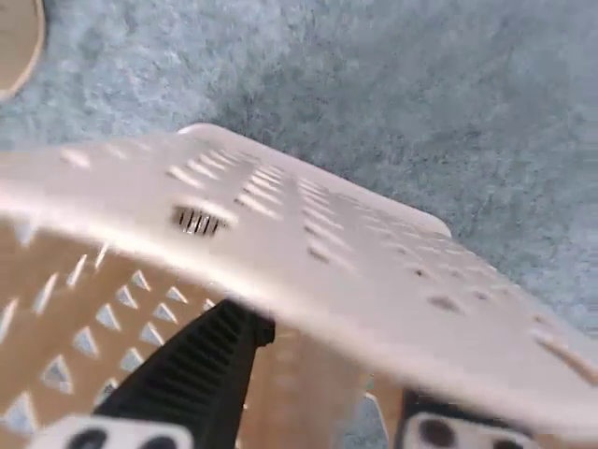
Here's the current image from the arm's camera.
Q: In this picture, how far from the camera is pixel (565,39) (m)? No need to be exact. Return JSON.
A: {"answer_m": 0.19}
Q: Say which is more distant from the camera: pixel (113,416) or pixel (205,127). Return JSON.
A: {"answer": "pixel (205,127)"}
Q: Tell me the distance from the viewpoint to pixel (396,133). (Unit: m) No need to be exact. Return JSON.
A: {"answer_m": 0.20}
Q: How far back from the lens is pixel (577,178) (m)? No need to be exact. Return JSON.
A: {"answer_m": 0.21}
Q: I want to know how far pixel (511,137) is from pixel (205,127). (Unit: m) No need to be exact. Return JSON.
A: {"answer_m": 0.14}
